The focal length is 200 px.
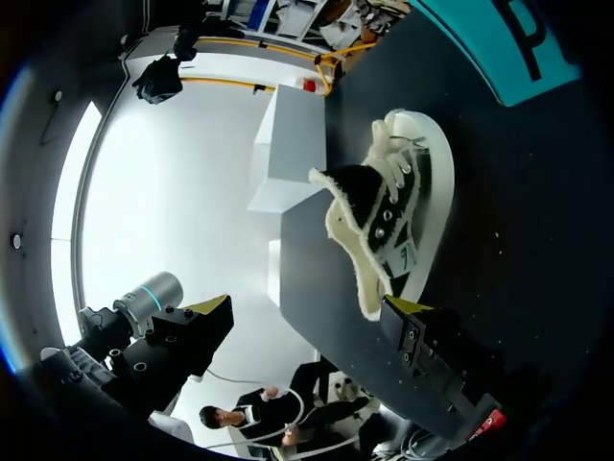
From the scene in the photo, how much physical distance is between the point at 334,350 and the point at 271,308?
4.350ft

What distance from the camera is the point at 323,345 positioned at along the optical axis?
425 millimetres

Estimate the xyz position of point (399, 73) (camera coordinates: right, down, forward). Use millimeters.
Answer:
(152, -257, 238)

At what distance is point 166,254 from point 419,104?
5.523 feet

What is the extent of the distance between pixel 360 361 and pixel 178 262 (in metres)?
1.491

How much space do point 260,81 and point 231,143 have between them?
0.963m

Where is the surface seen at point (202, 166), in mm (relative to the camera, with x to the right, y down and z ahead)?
(-848, -498, 1431)

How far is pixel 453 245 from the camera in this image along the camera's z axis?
17.8cm

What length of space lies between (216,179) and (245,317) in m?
1.142

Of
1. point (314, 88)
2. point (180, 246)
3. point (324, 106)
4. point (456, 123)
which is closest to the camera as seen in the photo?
point (456, 123)

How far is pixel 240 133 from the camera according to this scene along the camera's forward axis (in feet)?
5.127

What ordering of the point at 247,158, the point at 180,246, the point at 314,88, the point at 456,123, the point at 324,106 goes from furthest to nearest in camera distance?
1. the point at 314,88
2. the point at 247,158
3. the point at 180,246
4. the point at 324,106
5. the point at 456,123

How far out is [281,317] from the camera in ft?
5.294

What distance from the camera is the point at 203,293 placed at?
1.379 meters

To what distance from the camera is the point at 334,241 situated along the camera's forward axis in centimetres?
42.0

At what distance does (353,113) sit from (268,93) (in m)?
1.793

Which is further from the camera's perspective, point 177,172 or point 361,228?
point 177,172

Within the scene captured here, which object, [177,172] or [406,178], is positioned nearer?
[406,178]

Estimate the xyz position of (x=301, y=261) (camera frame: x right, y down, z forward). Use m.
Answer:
(-0.018, 0.096, 0.583)

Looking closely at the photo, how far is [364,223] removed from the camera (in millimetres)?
172

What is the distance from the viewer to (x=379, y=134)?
183 millimetres

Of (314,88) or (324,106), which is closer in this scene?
(324,106)

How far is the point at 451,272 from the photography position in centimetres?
17.7
